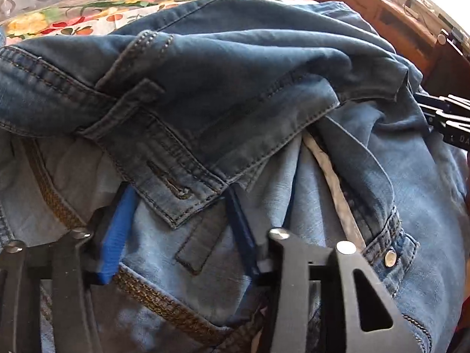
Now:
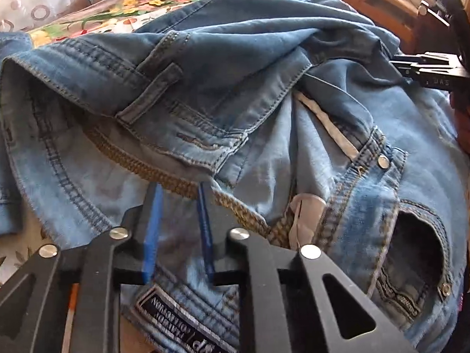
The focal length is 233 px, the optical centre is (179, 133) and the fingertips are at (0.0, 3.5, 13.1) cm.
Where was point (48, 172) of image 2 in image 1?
out of view
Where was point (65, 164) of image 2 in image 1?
[4, 208]
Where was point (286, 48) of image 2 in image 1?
[298, 69]
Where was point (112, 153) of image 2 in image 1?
[53, 203]
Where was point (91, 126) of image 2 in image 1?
[37, 160]
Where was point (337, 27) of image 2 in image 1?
[362, 51]
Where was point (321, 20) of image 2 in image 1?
[341, 39]
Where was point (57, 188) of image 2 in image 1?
out of view
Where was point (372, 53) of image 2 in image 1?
[399, 92]
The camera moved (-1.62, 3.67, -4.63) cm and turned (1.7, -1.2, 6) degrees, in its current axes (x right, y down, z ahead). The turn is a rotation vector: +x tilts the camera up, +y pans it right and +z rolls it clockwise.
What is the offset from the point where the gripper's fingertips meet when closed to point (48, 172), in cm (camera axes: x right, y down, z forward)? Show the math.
Same point in image 1: out of view, so can't triangulate
Depth ≈ 14.1 cm
Right of the camera ≈ -9.1 cm
Down from the camera ≈ 2.7 cm
From the fingertips = (right, down, depth) − fingertips = (-9.1, 2.7, 14.1) − (0.0, 3.5, 13.1) = (-9.1, -0.8, 1.0) cm
Between the fingers? no
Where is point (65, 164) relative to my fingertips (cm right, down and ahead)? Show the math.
Same point in image 1: (4, 208)
Lens distortion: too large to triangulate
Depth ≈ 15.5 cm
Right of the camera ≈ -8.4 cm
Down from the camera ≈ 2.3 cm
From the fingertips = (right, down, depth) − fingertips = (-8.4, 2.3, 15.5) − (0.0, 3.5, 13.1) = (-8.4, -1.2, 2.4) cm
Between the fingers? no
